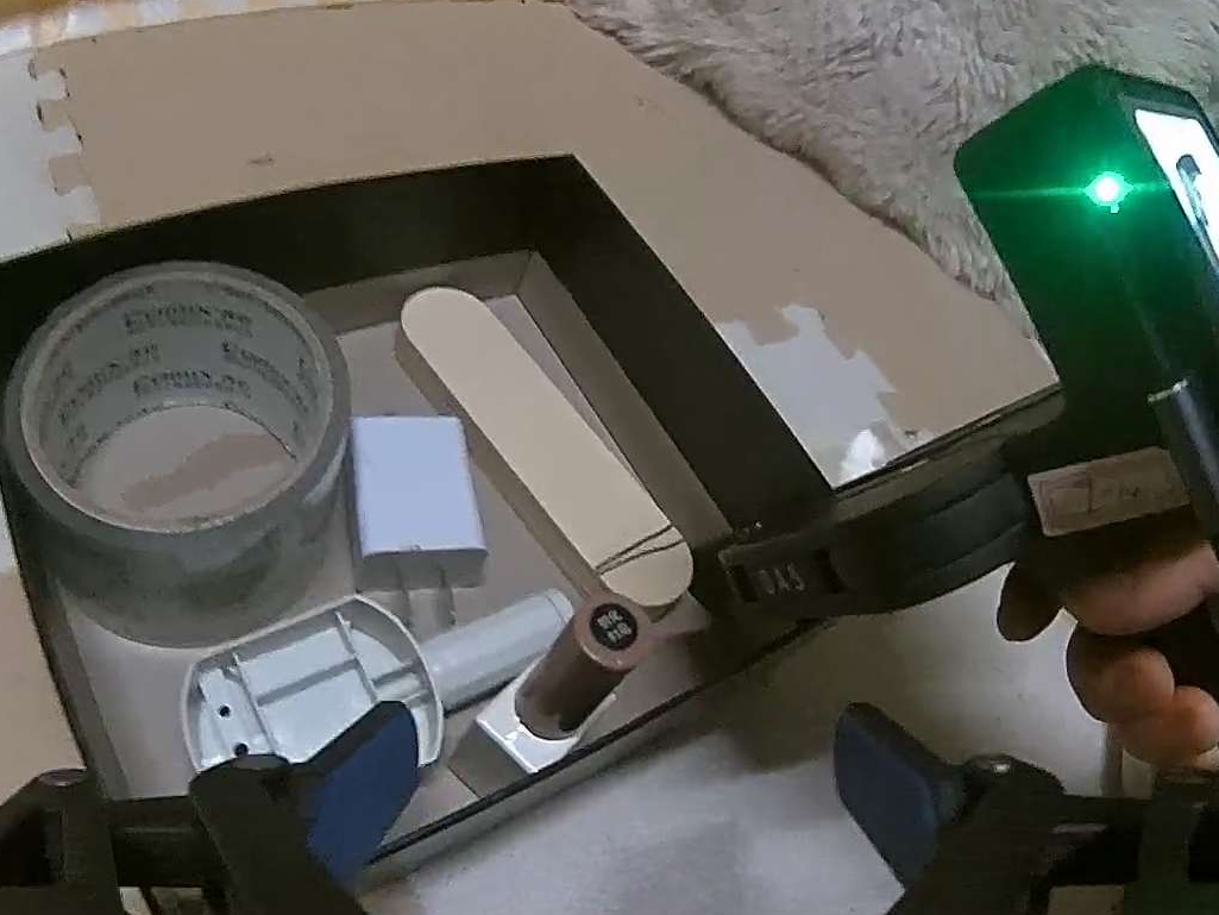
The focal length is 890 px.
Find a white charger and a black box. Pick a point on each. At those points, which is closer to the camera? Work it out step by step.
White charger: at (416, 502), depth ≈ 24.1 cm
Black box: at (36, 312), depth ≈ 19.7 cm
Comparison: 19.7 < 24.1
Answer: black box
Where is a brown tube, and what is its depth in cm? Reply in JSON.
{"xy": [577, 675], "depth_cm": 17.4}
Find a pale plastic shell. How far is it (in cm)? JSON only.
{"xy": [297, 693], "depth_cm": 20.9}
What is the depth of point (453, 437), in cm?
25.8
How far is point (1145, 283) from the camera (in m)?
0.117
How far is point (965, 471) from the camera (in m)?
0.148
